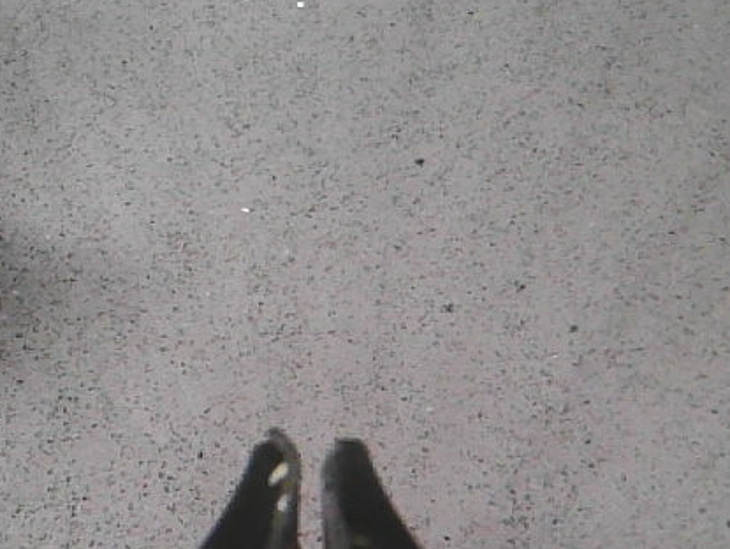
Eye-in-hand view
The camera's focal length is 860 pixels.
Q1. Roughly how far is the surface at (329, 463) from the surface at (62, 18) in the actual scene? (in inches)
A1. About 19.3 in apart.

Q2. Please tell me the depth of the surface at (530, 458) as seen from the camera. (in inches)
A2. The camera is 15.4 in from the surface at (530, 458).

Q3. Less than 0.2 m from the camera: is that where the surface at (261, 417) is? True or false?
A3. False.

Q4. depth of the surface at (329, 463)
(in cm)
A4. It's about 10.3 cm away.

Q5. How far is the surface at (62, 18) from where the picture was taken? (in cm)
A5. About 52.0 cm from the camera.

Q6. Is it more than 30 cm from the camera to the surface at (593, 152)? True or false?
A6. True.

